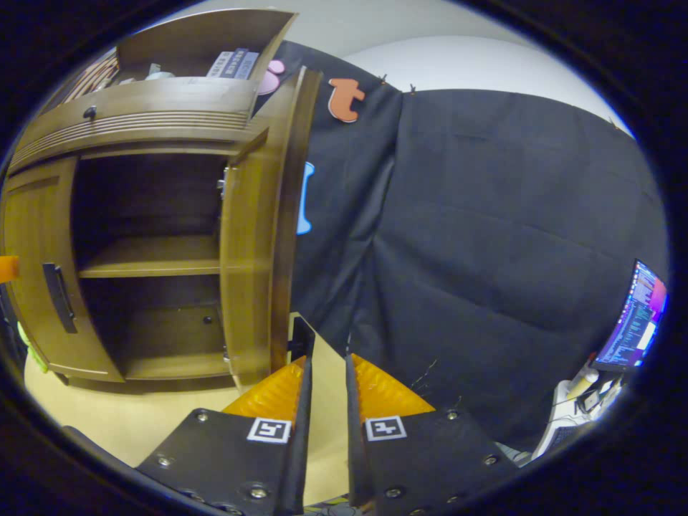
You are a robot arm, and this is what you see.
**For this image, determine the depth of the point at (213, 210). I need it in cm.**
59.9 centimeters

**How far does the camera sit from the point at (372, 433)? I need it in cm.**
6.0 centimeters

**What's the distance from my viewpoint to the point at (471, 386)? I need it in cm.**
57.0 centimeters

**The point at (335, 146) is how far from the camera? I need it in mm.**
800 millimeters

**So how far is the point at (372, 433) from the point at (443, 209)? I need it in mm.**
791 millimeters

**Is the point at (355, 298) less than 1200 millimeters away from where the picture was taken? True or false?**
true

